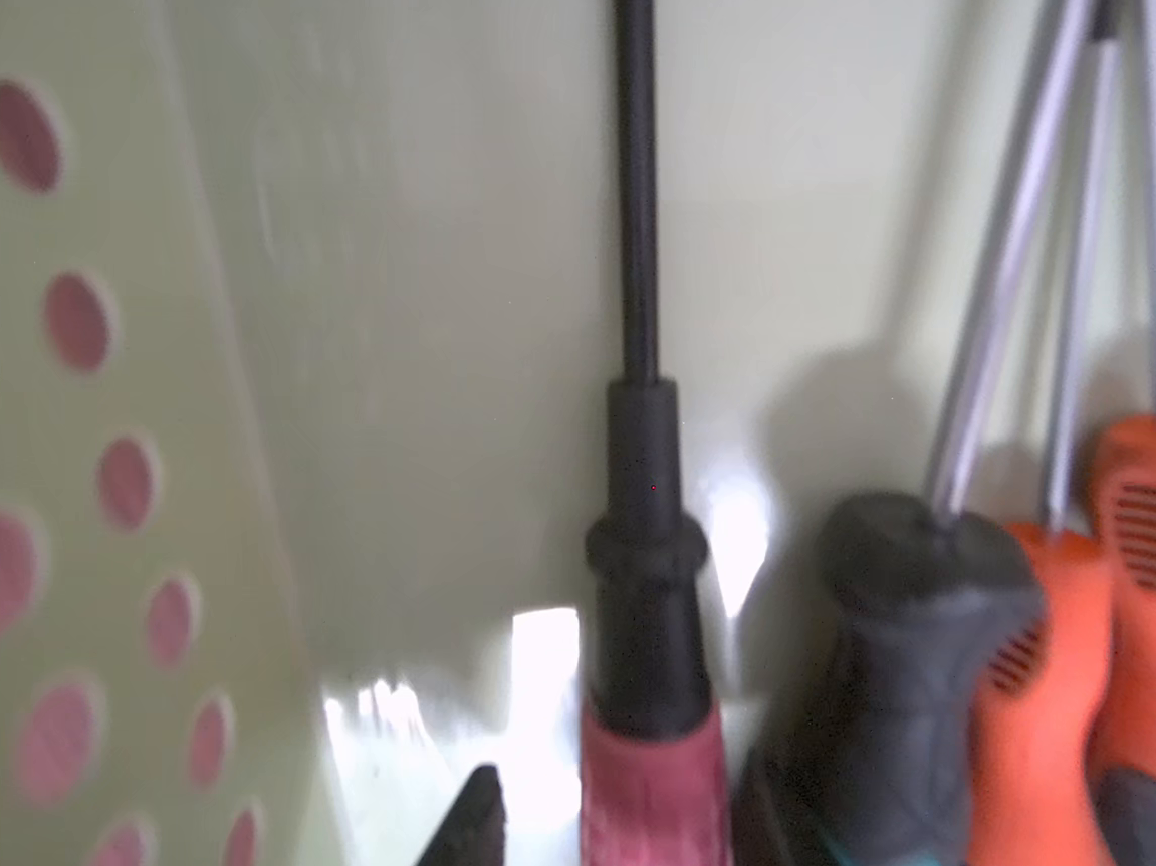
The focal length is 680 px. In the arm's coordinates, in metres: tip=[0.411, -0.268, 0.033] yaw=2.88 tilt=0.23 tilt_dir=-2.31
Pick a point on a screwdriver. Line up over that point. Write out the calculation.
Screwdriver: pixel (653, 834)
Where the gripper would land: (632, 776)
Offset right in the image: about 0.002 m
Offset up in the image: about 0.000 m
Image right, in the arm's axes = (cos(yaw), sin(yaw)) = (cos(2.88), sin(2.88)) = (-0.966, 0.259)
Image up, in the arm's axes = (-sin(yaw), cos(yaw)) = (-0.259, -0.966)
Move = offset right * image right + offset up * image up = 0.002 * (-0.966, 0.259) + 0.000 * (-0.259, -0.966) = (-0.002, 0.001) m
Target = tip + move = (0.411, -0.268) + (-0.002, 0.001) = (0.409, -0.267) m
Length of the move = sqrt((-0.002)^2 + 0.001^2) = 0.002 m
Already lined up (within 0.02 m)? 0.002 < 0.02, so yes
